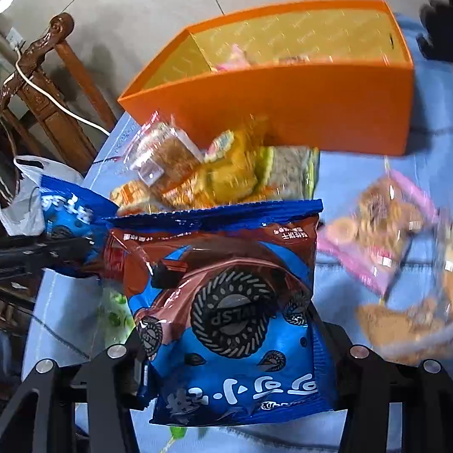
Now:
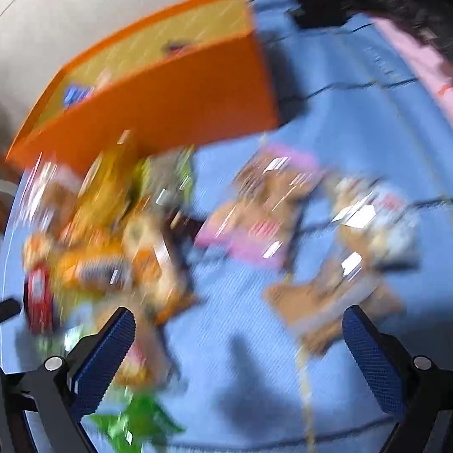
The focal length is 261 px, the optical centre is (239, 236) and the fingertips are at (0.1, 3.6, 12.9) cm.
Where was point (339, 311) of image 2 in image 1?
[422, 346]
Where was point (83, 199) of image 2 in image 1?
[201, 168]
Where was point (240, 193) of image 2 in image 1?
[363, 211]
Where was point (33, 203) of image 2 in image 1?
[141, 155]
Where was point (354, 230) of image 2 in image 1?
out of view
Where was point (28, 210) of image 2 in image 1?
[131, 160]
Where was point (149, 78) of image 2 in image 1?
[293, 72]
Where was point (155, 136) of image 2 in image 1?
[284, 128]
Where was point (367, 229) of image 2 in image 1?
out of view
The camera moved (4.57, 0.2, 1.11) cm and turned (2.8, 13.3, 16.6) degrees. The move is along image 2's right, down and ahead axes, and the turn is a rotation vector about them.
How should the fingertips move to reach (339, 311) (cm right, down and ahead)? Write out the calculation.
Match in image 1: (422, 346)
Lens distortion: too large to triangulate
Depth ≈ 14.5 cm
Right of the camera ≈ 6.1 cm
Down from the camera ≈ 4.6 cm
From the fingertips = (right, down, depth) - fingertips = (6.1, 4.6, 14.5) - (0.1, 3.6, 12.9) = (6.0, 1.0, 1.6) cm
Between the fingers? no
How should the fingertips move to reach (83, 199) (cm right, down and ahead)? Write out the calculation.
Match in image 1: (201, 168)
Lens distortion: too large to triangulate
Depth ≈ 21.8 cm
Right of the camera ≈ -15.1 cm
Down from the camera ≈ -3.6 cm
From the fingertips = (right, down, depth) - fingertips = (-15.1, -3.6, 21.8) - (0.1, 3.6, 12.9) = (-15.2, -7.2, 8.9) cm
Between the fingers? no
